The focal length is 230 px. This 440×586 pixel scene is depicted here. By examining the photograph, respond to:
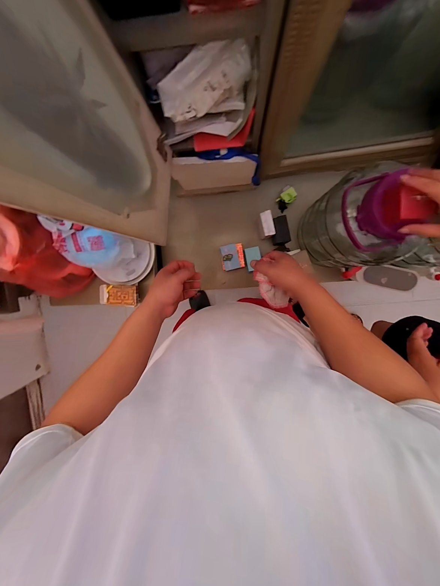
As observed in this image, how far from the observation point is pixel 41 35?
0.589 ft

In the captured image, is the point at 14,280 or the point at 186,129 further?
the point at 14,280

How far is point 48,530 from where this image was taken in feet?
0.468

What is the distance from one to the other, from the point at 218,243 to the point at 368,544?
2.901 ft

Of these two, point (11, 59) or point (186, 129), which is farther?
point (186, 129)

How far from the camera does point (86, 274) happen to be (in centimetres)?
65.0

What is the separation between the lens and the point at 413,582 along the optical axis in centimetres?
10.6

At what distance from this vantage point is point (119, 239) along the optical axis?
52.7 centimetres

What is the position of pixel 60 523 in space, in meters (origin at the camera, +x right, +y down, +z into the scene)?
(-0.102, 0.147, 0.144)

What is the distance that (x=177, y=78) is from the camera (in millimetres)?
364

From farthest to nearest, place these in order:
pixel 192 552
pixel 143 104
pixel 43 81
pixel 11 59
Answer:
pixel 143 104 → pixel 43 81 → pixel 11 59 → pixel 192 552

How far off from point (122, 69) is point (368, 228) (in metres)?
0.471

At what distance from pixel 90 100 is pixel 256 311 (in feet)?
1.101

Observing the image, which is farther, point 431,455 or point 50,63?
point 50,63

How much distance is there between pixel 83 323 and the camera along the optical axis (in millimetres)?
1521

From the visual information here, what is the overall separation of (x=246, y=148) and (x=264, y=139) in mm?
45

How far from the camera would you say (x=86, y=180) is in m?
0.240

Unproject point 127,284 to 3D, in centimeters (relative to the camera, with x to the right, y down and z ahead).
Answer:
(-26.6, -2.4, 64.8)

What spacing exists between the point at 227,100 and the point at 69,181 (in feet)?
1.203

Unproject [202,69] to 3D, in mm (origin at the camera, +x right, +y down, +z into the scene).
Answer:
(-28, -362, 366)

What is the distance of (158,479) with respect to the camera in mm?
156

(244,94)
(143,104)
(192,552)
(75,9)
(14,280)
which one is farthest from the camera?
(14,280)

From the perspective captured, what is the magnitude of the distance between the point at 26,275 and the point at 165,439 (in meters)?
0.538
